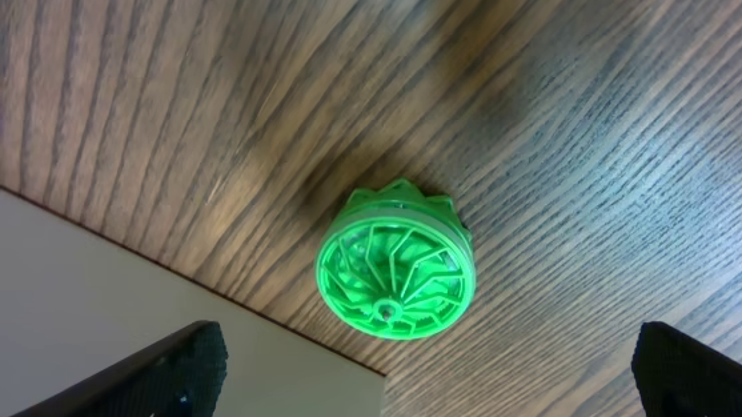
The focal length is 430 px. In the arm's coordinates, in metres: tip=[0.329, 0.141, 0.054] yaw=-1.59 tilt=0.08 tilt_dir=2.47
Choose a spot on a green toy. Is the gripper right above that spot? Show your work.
Green toy: pixel (394, 257)
Going straight down, the gripper lands at: (428, 244)
Gap right in the picture ≈ -0.011 m
Gap up in the picture ≈ -0.006 m
Picture right, in the arm's axes = (cos(yaw), sin(yaw)) = (cos(-1.59), sin(-1.59)) = (-0.019, -1.000)
Picture up, in the arm's axes = (-sin(yaw), cos(yaw)) = (1.000, -0.019)
Move = gap right × picture right + gap up × picture up = -0.011 × (-0.019, -1.000) + (-0.006) × (1.000, -0.019) = (-0.006, 0.011) m
Target = tip + move = (0.329, 0.141) + (-0.006, 0.011) = (0.323, 0.152) m
Distance to move = √((-0.006)² + 0.011²) = 0.013 m
Lined up (within 0.02 m)? 0.013 < 0.02, so yes
